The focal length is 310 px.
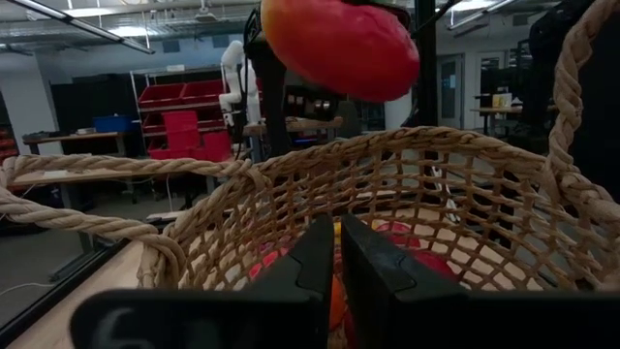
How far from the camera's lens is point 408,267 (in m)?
0.069

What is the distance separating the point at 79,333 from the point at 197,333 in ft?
0.041

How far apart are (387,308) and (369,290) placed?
11 mm

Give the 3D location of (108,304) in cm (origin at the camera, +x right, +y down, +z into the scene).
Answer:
(-2.2, 1.4, 3.3)

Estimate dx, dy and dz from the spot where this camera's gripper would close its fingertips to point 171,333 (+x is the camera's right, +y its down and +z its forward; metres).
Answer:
(-0.026, -0.002, -0.075)

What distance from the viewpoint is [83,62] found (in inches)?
182.00

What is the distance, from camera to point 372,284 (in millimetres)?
72

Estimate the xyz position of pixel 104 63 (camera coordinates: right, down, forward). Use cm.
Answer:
(-312.0, -169.6, 465.0)

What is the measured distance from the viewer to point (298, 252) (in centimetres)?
7.5

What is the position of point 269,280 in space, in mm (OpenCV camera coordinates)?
(-8, 20, 60)

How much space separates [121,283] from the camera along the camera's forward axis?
428 millimetres

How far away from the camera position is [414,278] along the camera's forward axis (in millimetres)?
64

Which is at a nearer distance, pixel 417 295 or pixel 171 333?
pixel 171 333

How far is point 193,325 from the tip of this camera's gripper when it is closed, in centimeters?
7.9

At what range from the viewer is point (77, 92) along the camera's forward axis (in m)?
4.353

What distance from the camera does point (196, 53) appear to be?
474.7cm

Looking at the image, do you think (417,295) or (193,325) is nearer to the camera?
(193,325)

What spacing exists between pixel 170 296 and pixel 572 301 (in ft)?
0.147

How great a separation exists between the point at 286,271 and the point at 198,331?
33 millimetres

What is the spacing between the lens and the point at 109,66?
4.656 m
